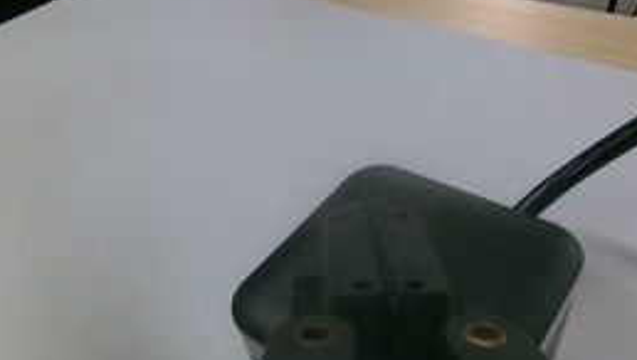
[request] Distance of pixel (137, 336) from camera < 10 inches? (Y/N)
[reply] Y
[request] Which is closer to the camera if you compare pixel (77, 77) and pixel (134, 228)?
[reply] pixel (134, 228)
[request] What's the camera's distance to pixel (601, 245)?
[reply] 7.2 inches
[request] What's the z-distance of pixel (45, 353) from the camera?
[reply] 7.1 inches
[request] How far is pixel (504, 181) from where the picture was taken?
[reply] 8.3 inches
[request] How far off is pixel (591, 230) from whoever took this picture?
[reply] 7.4 inches
